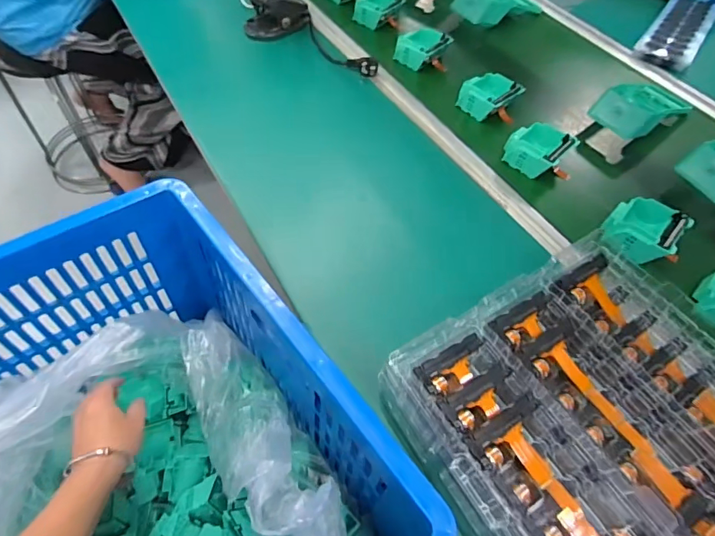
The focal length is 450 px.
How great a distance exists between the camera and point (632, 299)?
45.3cm

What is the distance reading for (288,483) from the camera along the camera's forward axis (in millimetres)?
485

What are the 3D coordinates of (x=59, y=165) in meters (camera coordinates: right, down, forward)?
(-1.107, -0.381, 1.686)

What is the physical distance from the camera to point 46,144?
1.641 meters

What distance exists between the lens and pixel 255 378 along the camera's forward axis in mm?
593

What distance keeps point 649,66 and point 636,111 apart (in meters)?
0.267

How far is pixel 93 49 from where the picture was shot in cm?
122.1

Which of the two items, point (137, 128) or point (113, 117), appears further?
point (113, 117)

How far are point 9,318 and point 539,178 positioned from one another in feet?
2.276

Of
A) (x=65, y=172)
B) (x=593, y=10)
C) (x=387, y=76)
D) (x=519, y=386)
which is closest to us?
(x=519, y=386)

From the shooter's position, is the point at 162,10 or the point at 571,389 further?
the point at 162,10

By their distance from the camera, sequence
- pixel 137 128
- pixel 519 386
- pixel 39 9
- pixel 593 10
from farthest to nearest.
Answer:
pixel 137 128, pixel 39 9, pixel 593 10, pixel 519 386

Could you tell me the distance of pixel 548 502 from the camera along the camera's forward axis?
13.72 inches

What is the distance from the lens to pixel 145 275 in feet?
1.972

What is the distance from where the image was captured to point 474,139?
75.4cm

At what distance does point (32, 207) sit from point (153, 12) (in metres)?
1.145

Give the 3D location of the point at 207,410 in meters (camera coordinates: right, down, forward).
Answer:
(-0.181, 0.171, 0.548)

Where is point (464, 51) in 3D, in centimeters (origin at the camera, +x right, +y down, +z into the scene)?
(20.1, -40.5, 85.0)

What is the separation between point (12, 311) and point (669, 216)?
0.798 m

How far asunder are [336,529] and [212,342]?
268mm

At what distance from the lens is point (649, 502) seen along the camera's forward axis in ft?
1.135

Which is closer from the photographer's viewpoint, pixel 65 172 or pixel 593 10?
pixel 593 10

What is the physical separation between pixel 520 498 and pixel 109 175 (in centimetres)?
160.6
